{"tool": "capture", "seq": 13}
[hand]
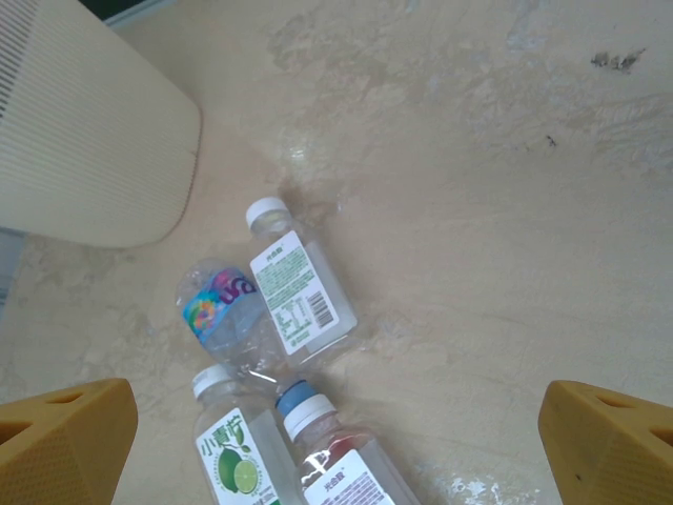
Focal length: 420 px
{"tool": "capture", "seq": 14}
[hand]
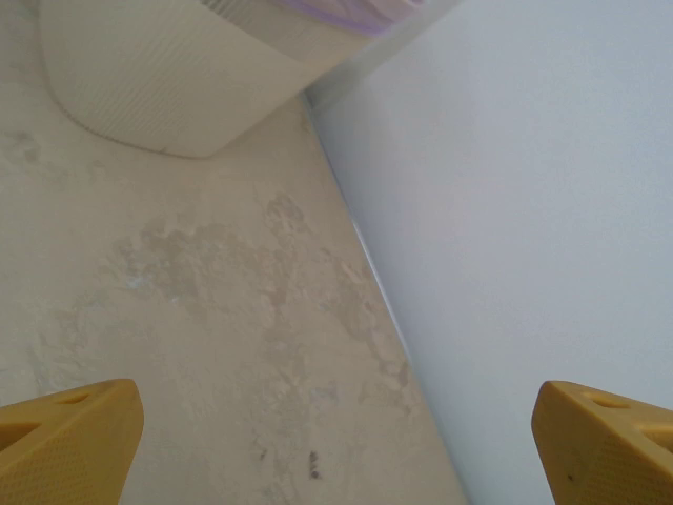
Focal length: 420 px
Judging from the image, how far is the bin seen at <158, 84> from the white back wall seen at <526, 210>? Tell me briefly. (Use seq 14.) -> Estimated: 53.9cm.
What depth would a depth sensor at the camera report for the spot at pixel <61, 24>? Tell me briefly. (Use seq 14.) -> Close to 37.1cm.
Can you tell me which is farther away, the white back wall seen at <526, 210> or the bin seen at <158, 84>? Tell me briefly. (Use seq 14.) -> The white back wall is the farther one.
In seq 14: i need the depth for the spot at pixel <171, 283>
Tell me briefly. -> Around 42.0cm.
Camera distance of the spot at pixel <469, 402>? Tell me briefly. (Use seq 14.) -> Its depth is about 72.8cm.
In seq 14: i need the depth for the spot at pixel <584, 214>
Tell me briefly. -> Somewhere near 59.7cm.
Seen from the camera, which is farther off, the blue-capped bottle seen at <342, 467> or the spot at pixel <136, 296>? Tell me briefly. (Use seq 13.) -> The spot at pixel <136, 296> lies farther out.
